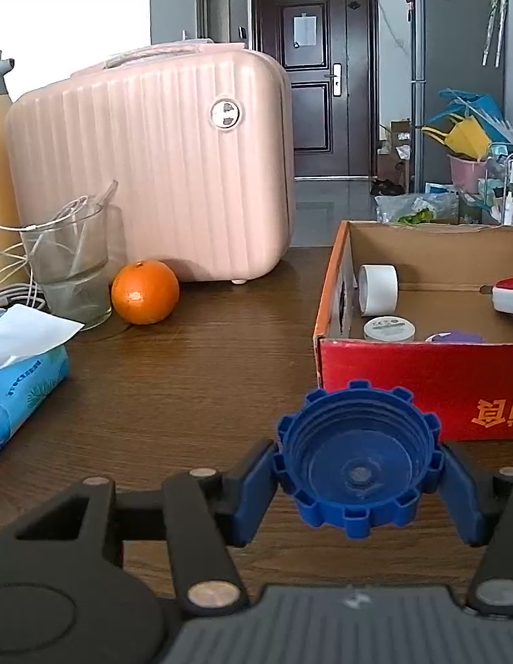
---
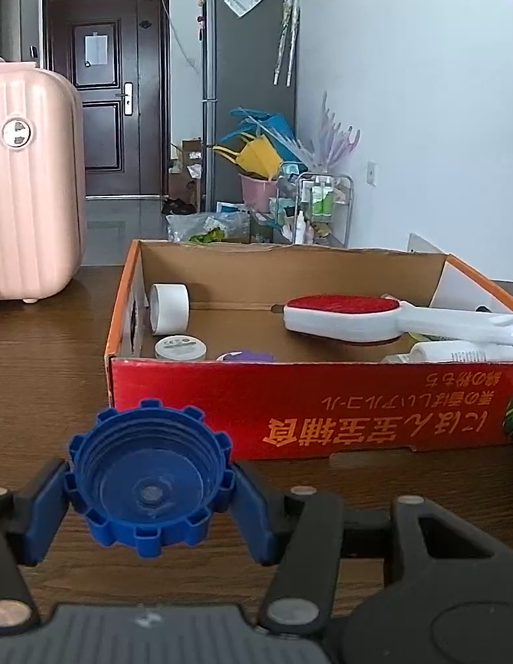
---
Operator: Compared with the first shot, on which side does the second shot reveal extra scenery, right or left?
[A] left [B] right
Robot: [B]
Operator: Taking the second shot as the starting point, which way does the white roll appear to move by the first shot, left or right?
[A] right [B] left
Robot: [A]
